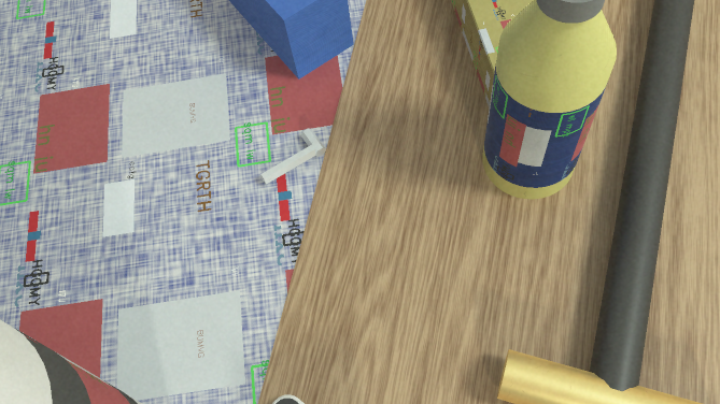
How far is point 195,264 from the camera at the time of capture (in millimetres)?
442

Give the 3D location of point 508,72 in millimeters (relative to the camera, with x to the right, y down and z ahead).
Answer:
(73, -64, 354)

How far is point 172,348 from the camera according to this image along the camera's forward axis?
418 millimetres

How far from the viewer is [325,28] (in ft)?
1.567

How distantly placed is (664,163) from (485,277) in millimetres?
123

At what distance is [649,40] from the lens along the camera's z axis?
471 millimetres

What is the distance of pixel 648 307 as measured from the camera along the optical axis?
0.387 m

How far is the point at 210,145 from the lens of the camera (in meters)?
0.481

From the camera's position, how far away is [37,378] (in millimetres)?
245

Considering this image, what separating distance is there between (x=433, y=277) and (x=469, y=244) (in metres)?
0.031

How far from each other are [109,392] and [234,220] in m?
0.156

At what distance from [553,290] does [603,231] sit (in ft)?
0.162

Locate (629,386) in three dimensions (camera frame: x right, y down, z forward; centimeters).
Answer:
(13.6, 9.3, 36.5)

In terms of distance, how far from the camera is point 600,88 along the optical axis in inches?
13.94
